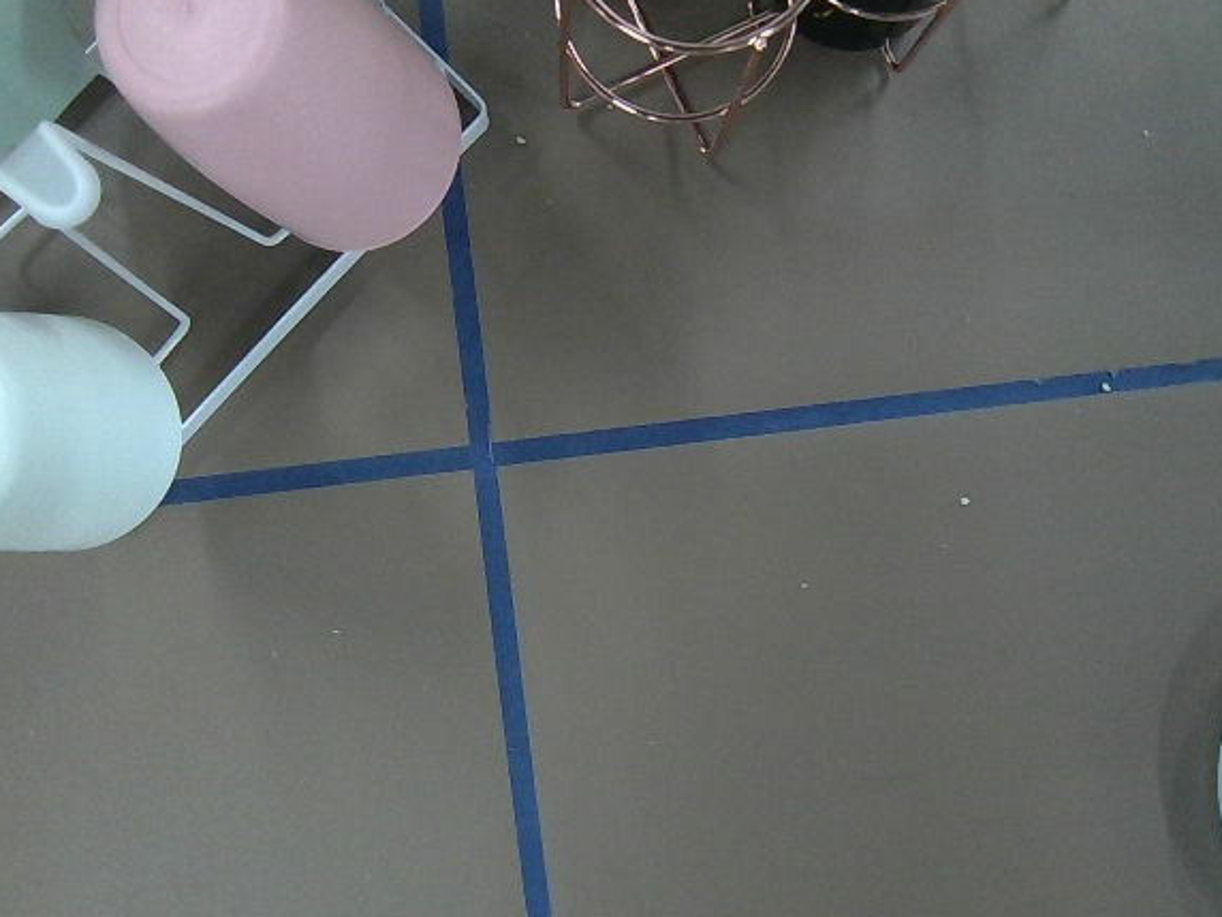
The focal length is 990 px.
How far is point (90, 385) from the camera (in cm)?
28.2
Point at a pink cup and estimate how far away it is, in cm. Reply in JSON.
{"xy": [272, 75], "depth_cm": 25.0}
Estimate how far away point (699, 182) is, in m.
0.410
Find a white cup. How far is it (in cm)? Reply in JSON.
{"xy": [52, 413], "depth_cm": 26.5}
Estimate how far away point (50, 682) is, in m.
0.397
